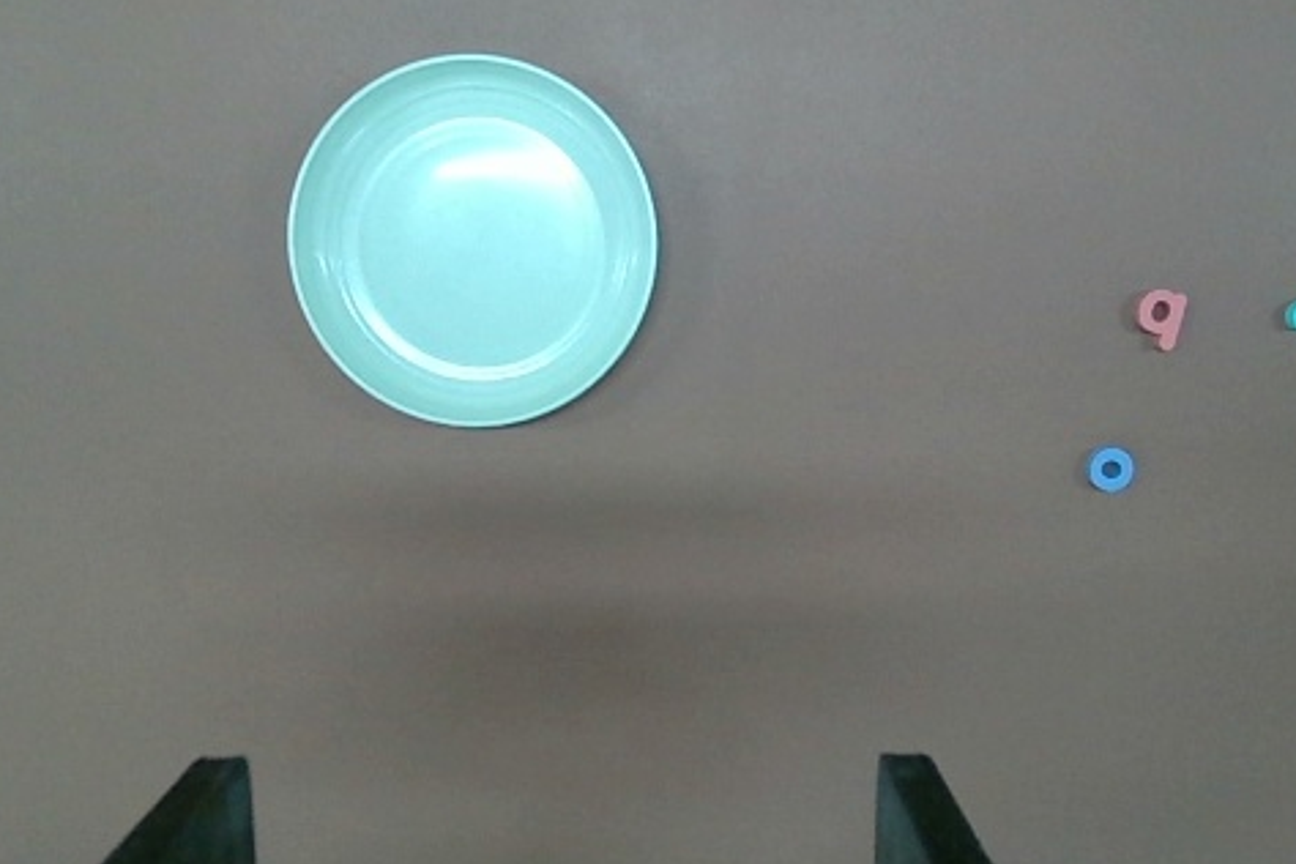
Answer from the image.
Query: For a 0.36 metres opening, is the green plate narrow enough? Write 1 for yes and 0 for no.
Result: 1
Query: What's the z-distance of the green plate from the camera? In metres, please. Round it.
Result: 0.58 metres
